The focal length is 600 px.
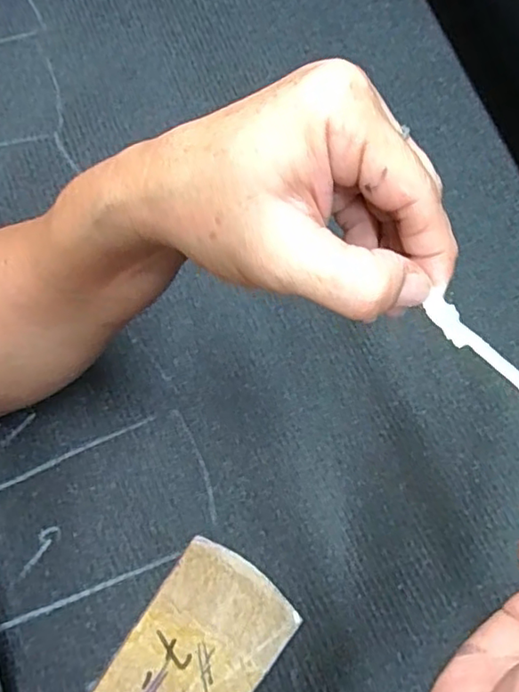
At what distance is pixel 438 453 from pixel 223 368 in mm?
142

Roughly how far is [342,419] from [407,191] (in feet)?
0.728

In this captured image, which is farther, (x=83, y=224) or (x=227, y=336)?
(x=227, y=336)

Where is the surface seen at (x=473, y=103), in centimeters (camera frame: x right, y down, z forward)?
(16.0, -18.1, 43.1)

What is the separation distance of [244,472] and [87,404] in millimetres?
104

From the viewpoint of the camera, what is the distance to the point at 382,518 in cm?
35.4

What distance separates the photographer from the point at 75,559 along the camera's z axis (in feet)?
1.162

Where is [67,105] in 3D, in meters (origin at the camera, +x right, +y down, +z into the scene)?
(-0.140, -0.178, 0.442)

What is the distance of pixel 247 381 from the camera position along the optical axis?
381 mm

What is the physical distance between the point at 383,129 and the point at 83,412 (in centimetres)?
27.0

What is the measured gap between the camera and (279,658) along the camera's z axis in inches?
13.27

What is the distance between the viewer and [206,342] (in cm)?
38.8

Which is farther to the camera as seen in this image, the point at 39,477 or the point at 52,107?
the point at 52,107

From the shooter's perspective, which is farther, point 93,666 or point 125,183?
point 93,666

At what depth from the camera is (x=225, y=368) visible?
1.258 feet

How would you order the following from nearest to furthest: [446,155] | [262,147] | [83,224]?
1. [262,147]
2. [83,224]
3. [446,155]

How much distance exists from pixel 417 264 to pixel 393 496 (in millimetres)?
214

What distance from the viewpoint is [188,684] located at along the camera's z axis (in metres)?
0.336

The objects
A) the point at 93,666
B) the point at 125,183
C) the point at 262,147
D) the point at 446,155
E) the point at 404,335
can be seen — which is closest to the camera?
the point at 262,147

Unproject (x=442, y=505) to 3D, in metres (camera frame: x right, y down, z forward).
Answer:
(0.109, 0.093, 0.355)

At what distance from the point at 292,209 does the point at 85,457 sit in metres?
0.247

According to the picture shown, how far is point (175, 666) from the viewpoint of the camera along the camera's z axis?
0.339 metres

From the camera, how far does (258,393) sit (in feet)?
1.243
